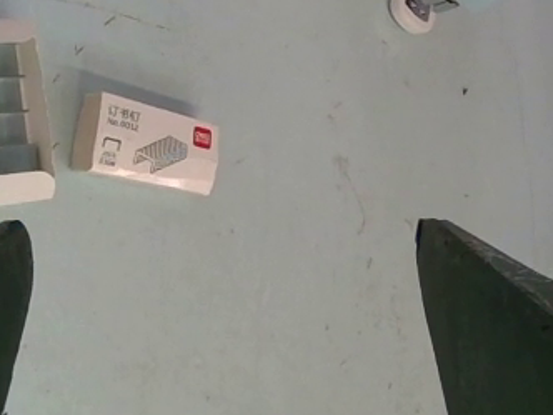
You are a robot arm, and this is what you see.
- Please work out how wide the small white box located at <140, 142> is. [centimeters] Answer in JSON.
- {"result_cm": 2.9}
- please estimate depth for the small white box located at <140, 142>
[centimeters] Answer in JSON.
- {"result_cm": 27.1}
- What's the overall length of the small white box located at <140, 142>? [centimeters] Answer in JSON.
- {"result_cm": 5.7}
